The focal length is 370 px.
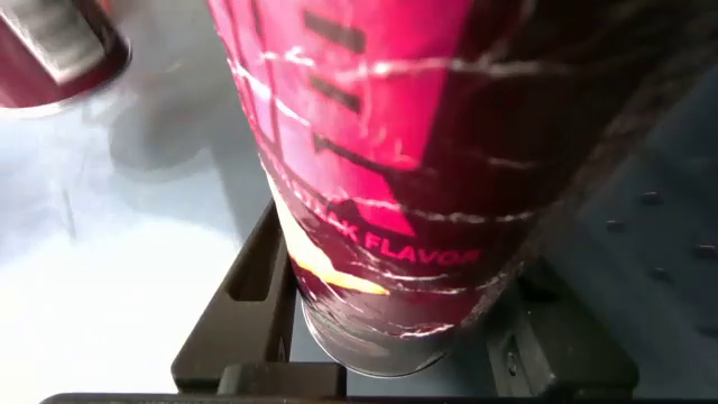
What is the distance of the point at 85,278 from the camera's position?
0.624ft

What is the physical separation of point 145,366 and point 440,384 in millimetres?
135

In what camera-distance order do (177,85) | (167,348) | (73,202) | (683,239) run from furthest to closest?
(177,85) > (73,202) > (167,348) > (683,239)

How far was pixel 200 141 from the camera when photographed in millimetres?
228

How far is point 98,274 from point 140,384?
0.064 meters

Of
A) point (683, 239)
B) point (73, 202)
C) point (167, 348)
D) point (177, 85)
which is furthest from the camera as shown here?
point (177, 85)

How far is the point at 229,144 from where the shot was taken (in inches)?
8.90

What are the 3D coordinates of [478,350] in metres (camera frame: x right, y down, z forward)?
(0.054, 0.066, 0.161)

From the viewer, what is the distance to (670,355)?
15.3 centimetres

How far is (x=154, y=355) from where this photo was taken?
17.0 cm

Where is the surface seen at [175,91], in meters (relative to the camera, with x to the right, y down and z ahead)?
(-0.125, -0.076, 0.252)

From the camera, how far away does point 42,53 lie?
0.162 metres

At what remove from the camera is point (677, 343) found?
154 millimetres

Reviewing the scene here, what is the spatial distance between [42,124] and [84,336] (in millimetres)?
160

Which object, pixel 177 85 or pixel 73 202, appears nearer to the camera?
pixel 73 202

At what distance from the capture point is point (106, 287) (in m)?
0.187

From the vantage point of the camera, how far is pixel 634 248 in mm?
162

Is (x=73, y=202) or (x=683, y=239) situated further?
(x=73, y=202)

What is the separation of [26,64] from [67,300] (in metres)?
0.114

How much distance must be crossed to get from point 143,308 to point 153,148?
101 mm

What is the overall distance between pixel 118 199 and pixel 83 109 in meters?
0.088

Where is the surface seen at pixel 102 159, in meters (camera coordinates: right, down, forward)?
(-0.159, -0.026, 0.227)

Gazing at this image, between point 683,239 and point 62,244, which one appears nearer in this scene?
point 683,239
